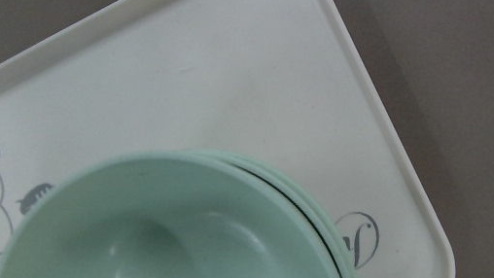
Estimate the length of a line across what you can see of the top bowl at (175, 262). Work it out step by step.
Real size ≈ 15.0 cm
Edge pixels: (9, 246), (343, 246)
Apparent size = 343 − 9 = 334 px
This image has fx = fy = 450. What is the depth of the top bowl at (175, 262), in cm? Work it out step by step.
Distance = focal length × real size / apparent size = 450 × 15.0 / 334 = 20.2 cm
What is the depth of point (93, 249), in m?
0.206
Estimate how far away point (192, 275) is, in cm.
21.5
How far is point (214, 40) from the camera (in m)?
0.253
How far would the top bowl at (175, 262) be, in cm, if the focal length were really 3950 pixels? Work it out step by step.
Distance = focal length × real size / apparent size = 3950 × 15.0 / 334 = 177.4 cm
